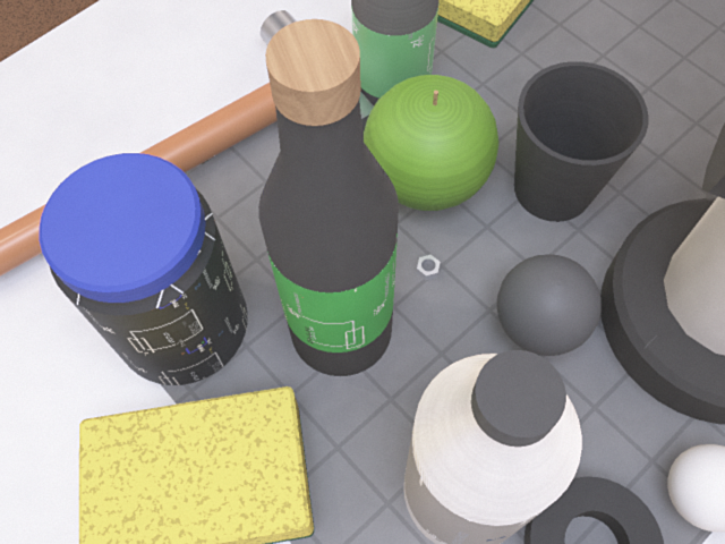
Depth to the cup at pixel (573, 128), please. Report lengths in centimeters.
47.0
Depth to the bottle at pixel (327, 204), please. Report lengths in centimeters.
28.6
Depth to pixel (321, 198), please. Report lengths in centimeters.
28.4
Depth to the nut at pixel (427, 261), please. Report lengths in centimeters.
46.1
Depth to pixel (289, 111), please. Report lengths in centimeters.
24.5
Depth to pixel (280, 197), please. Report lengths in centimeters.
29.5
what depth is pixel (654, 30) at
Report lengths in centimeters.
54.5
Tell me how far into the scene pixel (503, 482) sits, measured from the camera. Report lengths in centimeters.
27.2
